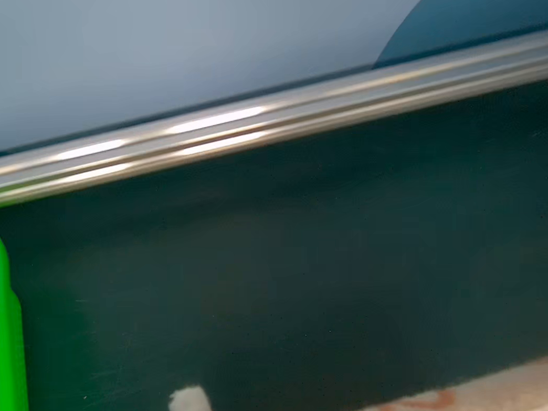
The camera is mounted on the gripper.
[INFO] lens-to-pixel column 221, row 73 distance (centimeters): 35
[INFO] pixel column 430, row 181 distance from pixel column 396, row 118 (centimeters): 8
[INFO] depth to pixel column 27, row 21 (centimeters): 23
